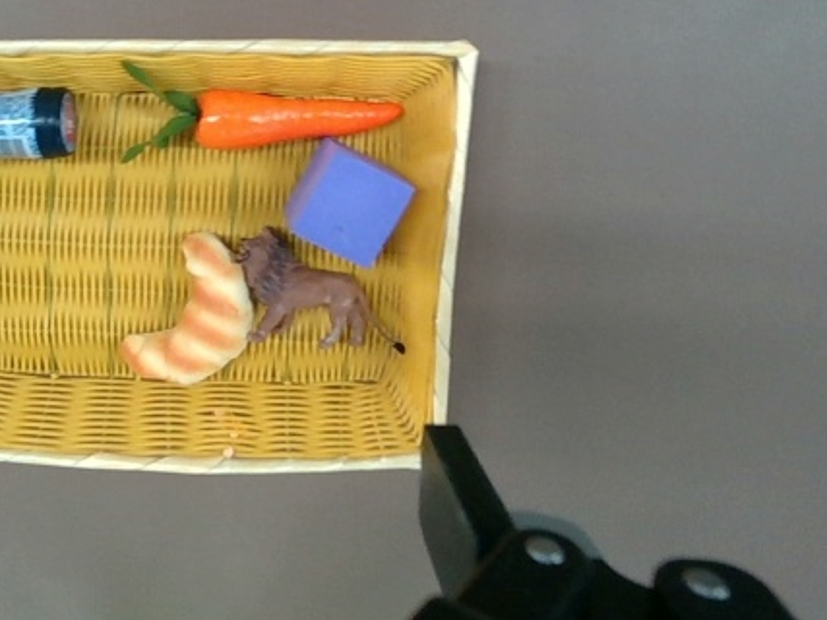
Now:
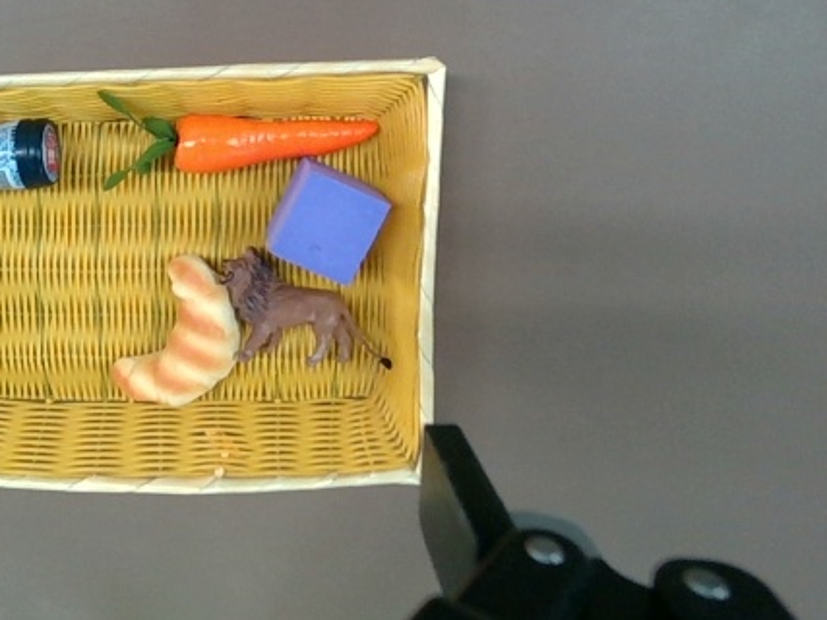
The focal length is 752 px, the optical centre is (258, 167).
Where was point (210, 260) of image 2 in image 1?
[225, 238]
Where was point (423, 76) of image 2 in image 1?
[453, 59]
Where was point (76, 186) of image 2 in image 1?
[91, 158]
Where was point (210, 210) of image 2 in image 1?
[227, 187]
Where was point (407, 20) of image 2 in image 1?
[436, 2]
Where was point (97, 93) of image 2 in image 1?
[121, 63]
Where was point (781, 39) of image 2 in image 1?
[807, 38]
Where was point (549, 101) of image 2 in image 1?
[573, 91]
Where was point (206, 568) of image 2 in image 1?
[206, 548]
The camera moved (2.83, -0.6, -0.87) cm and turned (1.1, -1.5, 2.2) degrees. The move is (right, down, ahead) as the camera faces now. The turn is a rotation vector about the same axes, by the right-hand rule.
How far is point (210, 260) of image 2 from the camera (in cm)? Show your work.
Match in image 1: (225, 238)
Lens distortion: small
With the camera's turn undone = (225, 238) rotated by (-1.1, 1.5, -2.2) degrees = (248, 253)
Disparity in x = 248 - 210 = 38 px
Pixels from centre = 248 - 258 = -10 px
Depth = (focal length * move right - pixels from centre * move ahead) / disparity = (752 * 2.83 - (-10) * (-0.87)) / 38 = (2128.16 - 8.7) / 38 = 2119.46 / 38 = 55.8 cm
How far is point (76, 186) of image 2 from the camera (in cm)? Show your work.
Match in image 1: (91, 158)
Lens distortion: small
With the camera's turn undone = (91, 158) rotated by (-1.1, 1.5, -2.2) degrees = (112, 178)
Disparity in x = 112 - 76 = 36 px
Pixels from centre = 112 - 258 = -146 px
Depth = (focal length * move right - pixels from centre * move ahead) / disparity = (752 * 2.83 - (-146) * (-0.87)) / 36 = (2128.16 - 127.02) / 36 = 2001.14 / 36 = 55.6 cm
